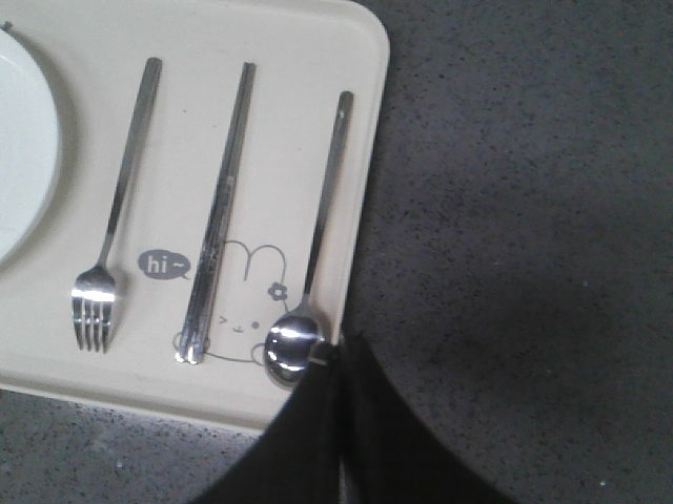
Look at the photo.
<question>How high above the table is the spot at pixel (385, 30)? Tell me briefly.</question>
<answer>The spot at pixel (385, 30) is 1.5 centimeters above the table.</answer>
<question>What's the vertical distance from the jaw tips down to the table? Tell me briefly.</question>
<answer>To bring its tips level with the table, the hand must descend 19.3 centimeters.</answer>
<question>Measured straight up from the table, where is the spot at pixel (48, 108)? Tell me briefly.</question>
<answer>The spot at pixel (48, 108) is 1.7 centimeters above the table.</answer>
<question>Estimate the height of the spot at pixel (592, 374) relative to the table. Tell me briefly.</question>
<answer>Measured up from the table, the spot at pixel (592, 374) is at 0.0 centimeters.</answer>
